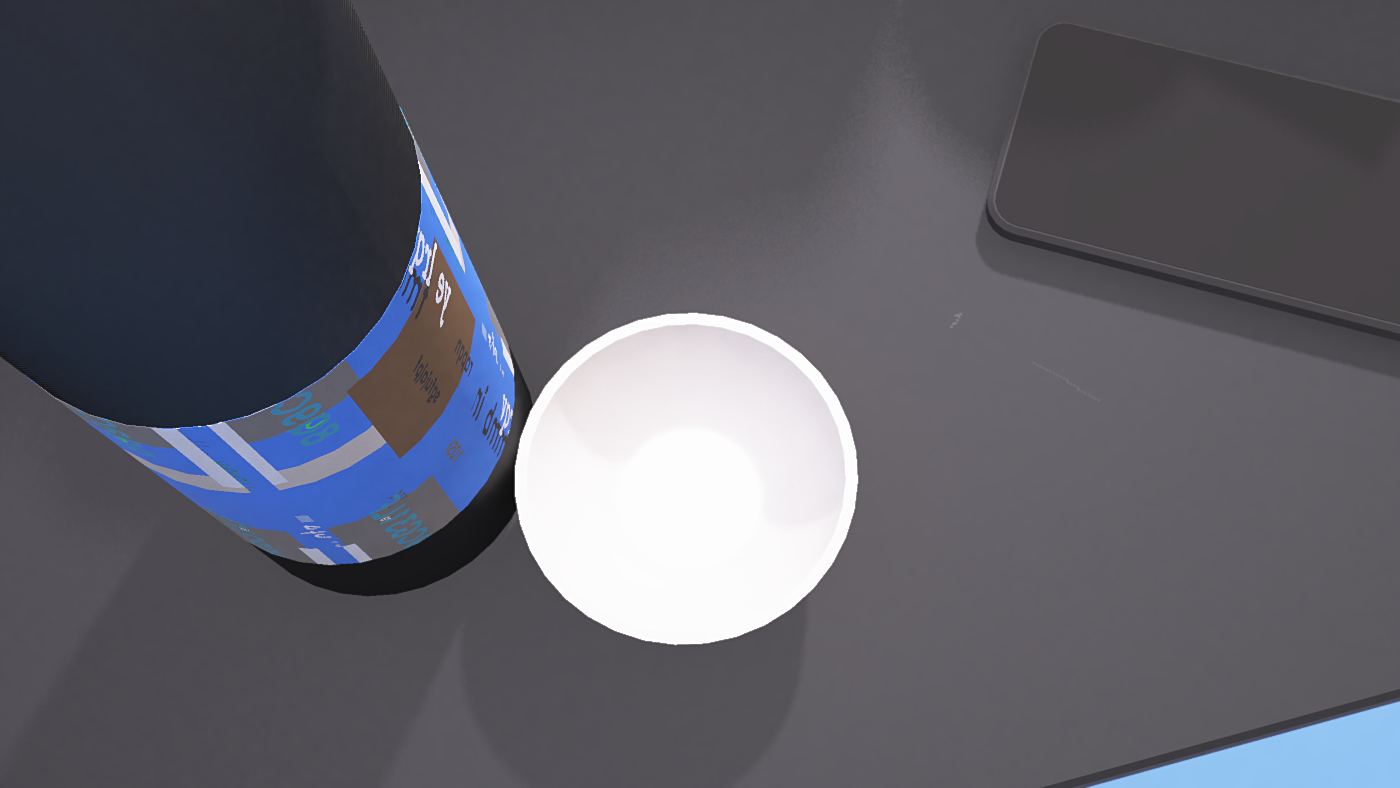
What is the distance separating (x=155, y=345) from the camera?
265 mm

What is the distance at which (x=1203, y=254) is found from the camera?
0.461 meters

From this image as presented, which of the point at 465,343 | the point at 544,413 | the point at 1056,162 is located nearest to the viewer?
the point at 465,343

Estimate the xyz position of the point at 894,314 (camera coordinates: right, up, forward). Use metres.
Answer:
(0.055, 0.023, 0.468)

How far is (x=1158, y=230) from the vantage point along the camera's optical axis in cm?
46.4

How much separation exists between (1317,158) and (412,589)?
28.3cm

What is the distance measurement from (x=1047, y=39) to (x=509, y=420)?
199 mm

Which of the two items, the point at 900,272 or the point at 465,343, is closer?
the point at 465,343

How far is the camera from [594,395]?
1.474ft

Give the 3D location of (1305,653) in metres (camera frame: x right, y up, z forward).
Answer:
(0.160, -0.068, 0.433)

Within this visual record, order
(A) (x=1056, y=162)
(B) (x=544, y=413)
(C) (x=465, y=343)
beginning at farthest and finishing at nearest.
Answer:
(A) (x=1056, y=162), (B) (x=544, y=413), (C) (x=465, y=343)

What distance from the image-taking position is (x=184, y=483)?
1.141ft

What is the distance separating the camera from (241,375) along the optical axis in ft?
0.941

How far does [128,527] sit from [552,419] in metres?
0.125

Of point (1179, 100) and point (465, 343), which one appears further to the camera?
point (1179, 100)

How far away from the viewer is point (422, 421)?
0.356 m

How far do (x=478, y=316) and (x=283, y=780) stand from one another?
147 mm

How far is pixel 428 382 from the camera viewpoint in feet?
1.136

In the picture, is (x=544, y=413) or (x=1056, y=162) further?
(x=1056, y=162)

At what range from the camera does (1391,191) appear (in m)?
0.464

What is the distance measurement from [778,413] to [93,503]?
0.637 feet

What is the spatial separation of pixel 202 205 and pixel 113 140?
0.059ft

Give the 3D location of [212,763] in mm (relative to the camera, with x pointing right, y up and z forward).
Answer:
(-130, -98, 437)
